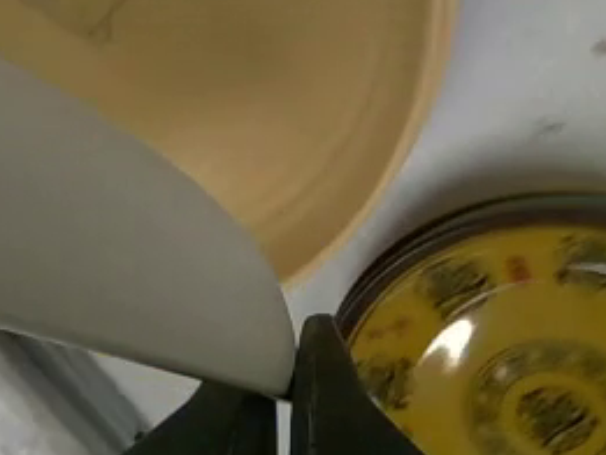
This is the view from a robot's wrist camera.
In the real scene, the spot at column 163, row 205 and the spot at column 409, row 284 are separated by 193 millimeters, point to point.
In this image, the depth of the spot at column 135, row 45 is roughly 274 millimeters.
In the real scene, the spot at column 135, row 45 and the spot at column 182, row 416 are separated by 195 millimeters, point to point.
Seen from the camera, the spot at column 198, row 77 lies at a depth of 272 millimeters.
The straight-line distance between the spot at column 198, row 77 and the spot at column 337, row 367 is 172 millimeters.
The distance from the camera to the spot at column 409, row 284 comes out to 277 millimeters.
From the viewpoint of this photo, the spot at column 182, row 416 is 98 millimeters away.
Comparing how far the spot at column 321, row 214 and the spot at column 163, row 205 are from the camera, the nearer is the spot at column 163, row 205.
